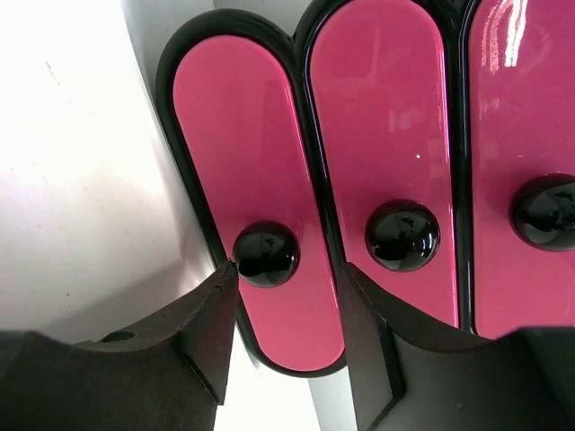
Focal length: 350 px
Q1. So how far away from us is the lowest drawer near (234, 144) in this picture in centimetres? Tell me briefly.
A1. 15.4 cm from the camera.

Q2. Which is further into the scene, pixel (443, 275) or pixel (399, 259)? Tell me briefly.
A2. pixel (443, 275)

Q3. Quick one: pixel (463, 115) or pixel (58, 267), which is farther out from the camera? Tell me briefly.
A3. Pixel (463, 115), it's more distant.

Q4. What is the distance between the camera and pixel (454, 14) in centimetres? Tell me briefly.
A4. Somewhere near 12.4 cm.

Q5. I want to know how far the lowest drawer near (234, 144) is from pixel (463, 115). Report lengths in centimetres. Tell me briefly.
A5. approx 9.4 cm

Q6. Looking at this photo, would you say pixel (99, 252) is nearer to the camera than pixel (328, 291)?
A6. yes

